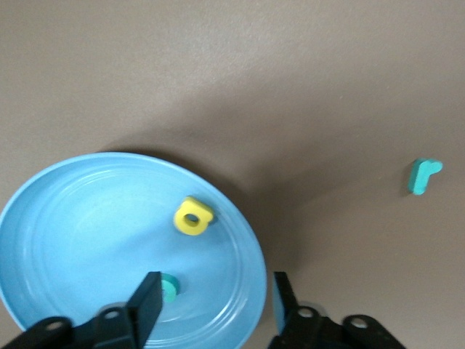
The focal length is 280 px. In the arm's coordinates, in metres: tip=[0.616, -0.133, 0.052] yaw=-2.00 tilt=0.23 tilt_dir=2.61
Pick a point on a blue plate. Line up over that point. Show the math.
Blue plate: pixel (88, 225)
Spot straight below the gripper: (222, 242)
Gap right in the image ≈ -0.100 m
Gap up in the image ≈ 0.014 m
Image right, in the arm's axes = (cos(yaw), sin(yaw)) = (cos(-2.00), sin(-2.00)) = (-0.416, -0.909)
Image up, in the arm's axes = (-sin(yaw), cos(yaw)) = (0.909, -0.416)
Move = gap right · image right + gap up · image up = -0.100 · (-0.416, -0.909) + 0.014 · (0.909, -0.416) = (0.054, 0.085) m
Goal = tip + move = (0.616, -0.133) + (0.054, 0.085) = (0.670, -0.048) m
Length of the move = √(0.054² + 0.085²) = 0.101 m
Lined up already (within 0.02 m)? 0.101 ≥ 0.02, so no
